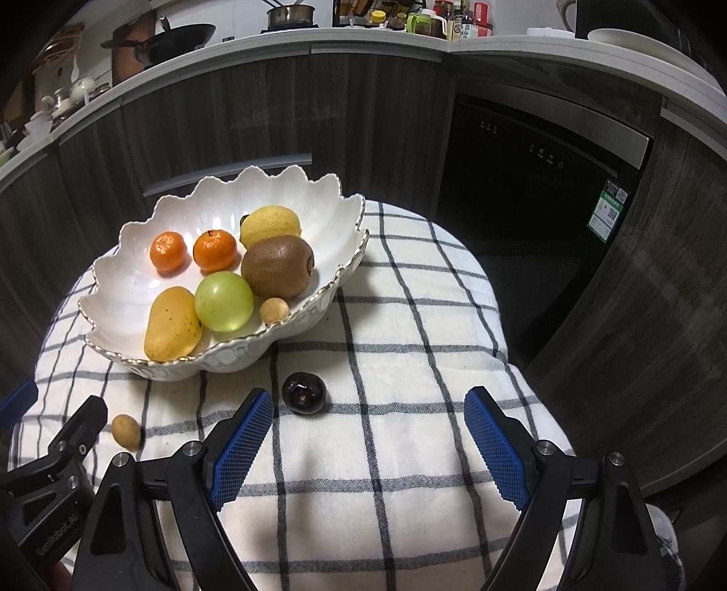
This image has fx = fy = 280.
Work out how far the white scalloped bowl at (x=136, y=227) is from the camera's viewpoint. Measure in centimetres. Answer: 23.6cm, roughly.
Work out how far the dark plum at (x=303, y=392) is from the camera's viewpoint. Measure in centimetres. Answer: 16.8cm, roughly.
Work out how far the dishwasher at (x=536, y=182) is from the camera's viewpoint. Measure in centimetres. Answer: 40.4cm, roughly.
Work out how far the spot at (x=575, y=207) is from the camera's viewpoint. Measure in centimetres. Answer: 32.8cm, roughly.
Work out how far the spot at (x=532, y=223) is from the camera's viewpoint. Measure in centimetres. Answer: 44.9cm, roughly.
